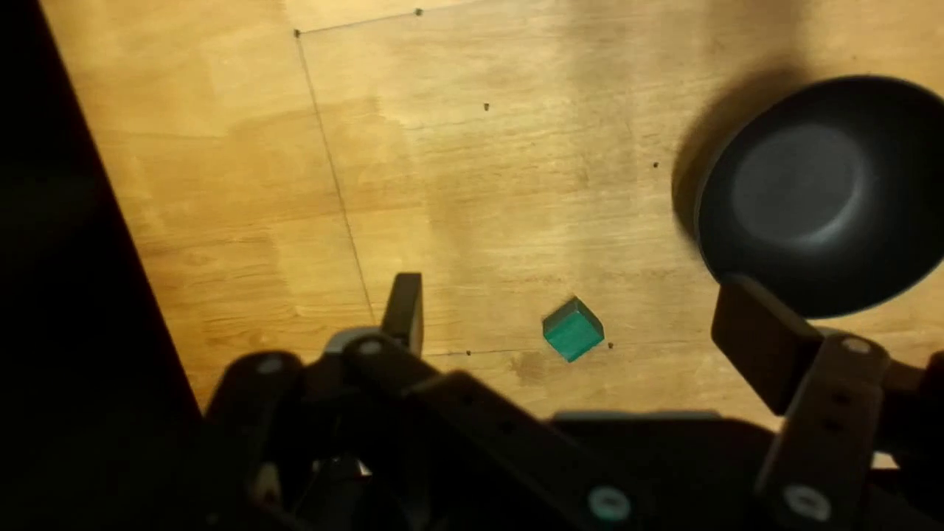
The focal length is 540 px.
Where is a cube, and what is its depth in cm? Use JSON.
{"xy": [574, 331], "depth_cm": 54.5}
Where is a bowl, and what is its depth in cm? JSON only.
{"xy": [825, 192], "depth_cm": 45.7}
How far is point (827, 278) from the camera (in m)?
0.463
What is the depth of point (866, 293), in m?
0.441
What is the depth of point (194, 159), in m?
0.569
